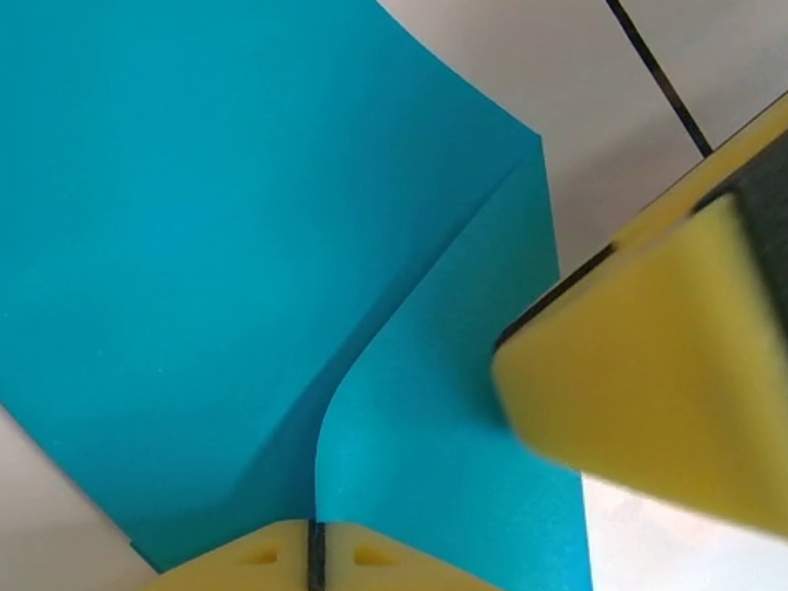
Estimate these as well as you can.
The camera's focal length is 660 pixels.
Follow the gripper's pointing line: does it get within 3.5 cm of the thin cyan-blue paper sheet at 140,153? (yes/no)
No

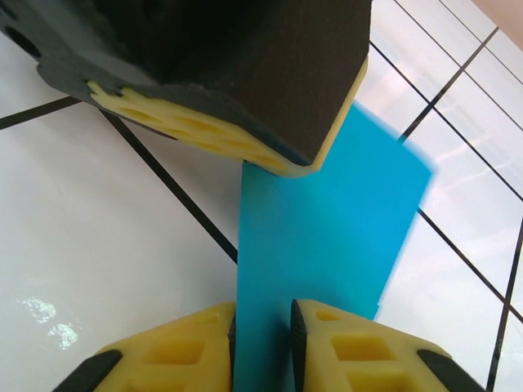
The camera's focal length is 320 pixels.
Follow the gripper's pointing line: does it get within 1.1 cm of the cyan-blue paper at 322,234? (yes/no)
No

